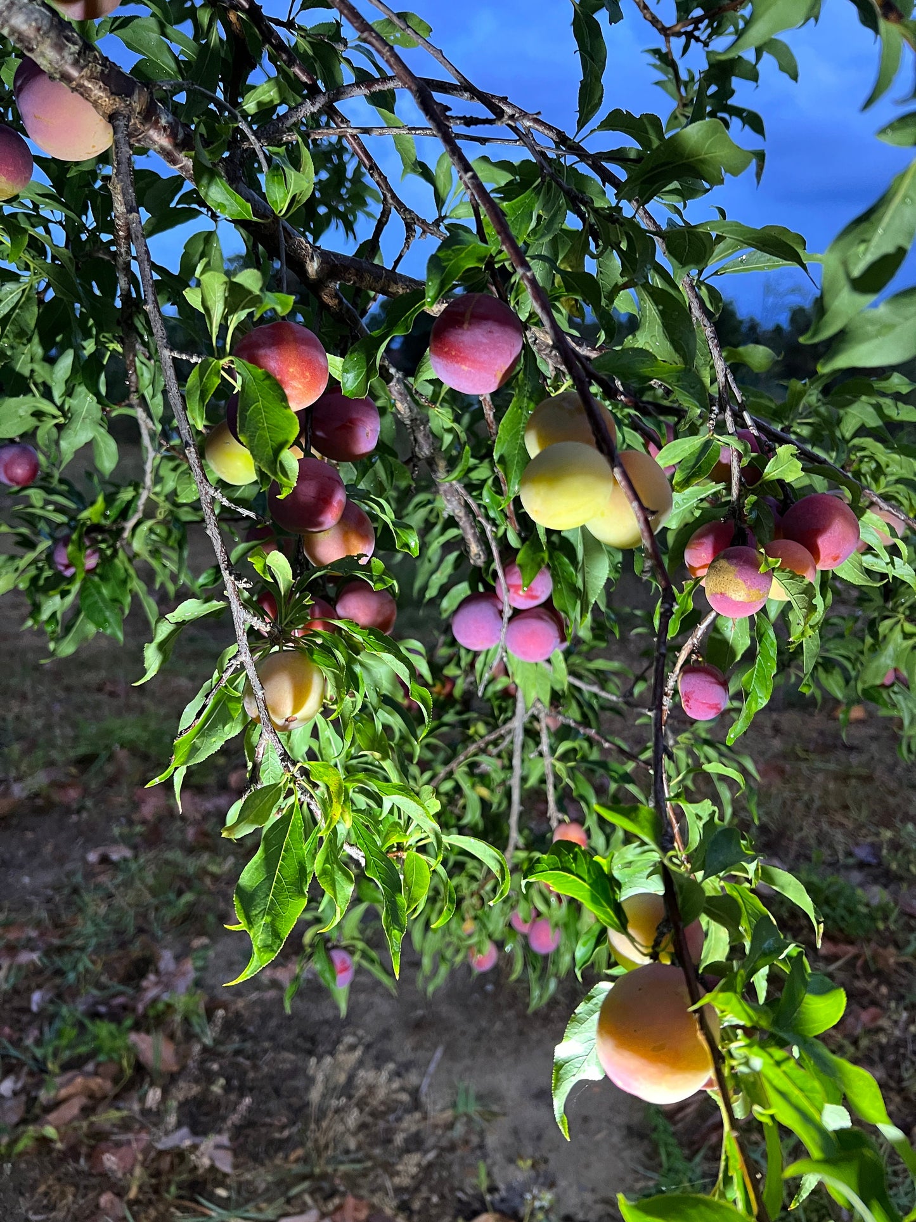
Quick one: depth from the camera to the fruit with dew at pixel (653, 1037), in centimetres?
It's 33.8 centimetres away.
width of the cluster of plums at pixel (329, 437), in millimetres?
About 83 millimetres, judging by the image.
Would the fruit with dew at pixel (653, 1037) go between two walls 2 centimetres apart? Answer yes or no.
No.
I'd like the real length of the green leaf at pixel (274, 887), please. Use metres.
Looks like 0.075 metres.
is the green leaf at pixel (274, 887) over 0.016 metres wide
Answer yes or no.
Yes.
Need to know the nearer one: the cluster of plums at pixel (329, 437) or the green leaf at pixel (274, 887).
Going with the green leaf.
